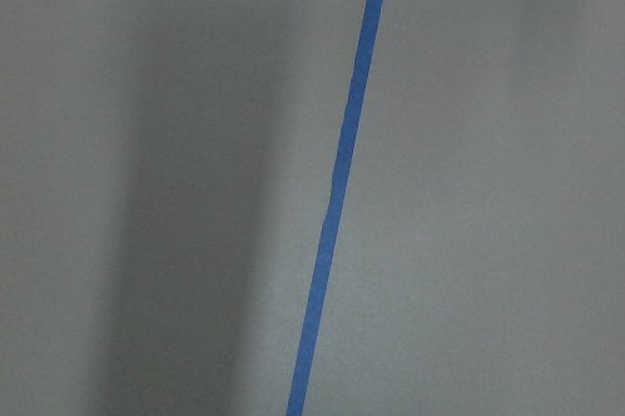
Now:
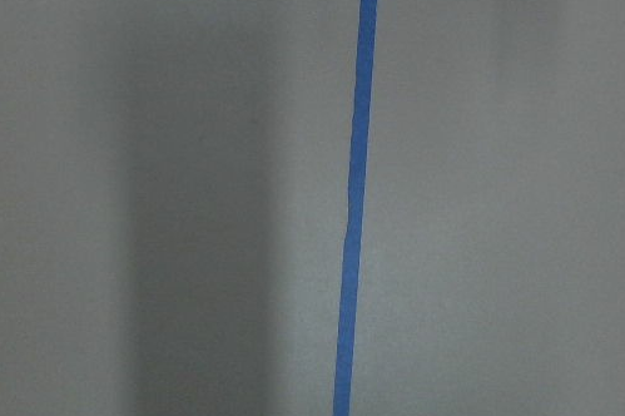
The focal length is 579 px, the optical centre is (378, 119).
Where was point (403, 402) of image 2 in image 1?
[360, 388]
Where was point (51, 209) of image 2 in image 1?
[47, 159]
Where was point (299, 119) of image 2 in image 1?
[295, 103]
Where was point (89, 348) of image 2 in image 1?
[64, 298]
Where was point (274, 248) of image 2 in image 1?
[255, 223]
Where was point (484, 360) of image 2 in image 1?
[442, 356]
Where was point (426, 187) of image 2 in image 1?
[407, 182]
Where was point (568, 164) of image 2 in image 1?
[544, 178]
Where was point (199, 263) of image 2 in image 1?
[181, 229]
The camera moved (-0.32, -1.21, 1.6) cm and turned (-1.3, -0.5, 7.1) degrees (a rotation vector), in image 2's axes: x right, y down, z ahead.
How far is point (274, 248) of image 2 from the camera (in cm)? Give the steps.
In image 1: (255, 223)
Lens distortion: small
Without the rotation = (255, 223) rotated by (1.3, 0.5, -7.1) degrees = (274, 223)
Parallax in y = 223 - 248 = -25 px
Pixels from centre = 223 - 119 = 104 px
Depth = (focal length * move down - pixels from centre * move ahead) / parallax = (579 * (-1.21) - 104 * 1.6) / (-25) = (-700.59 - 166.4) / (-25) = -866.99 / (-25) = 34.7 cm
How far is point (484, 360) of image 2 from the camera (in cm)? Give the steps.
In image 1: (442, 356)
Lens distortion: small
Without the rotation = (442, 356) rotated by (1.3, 0.5, -7.1) degrees = (474, 331)
Parallax in y = 331 - 360 = -29 px
Pixels from centre = 331 - 119 = 212 px
Depth = (focal length * move down - pixels from centre * move ahead) / parallax = (579 * (-1.21) - 212 * 1.6) / (-29) = (-700.59 - 339.2) / (-29) = -1039.79 / (-29) = 35.9 cm
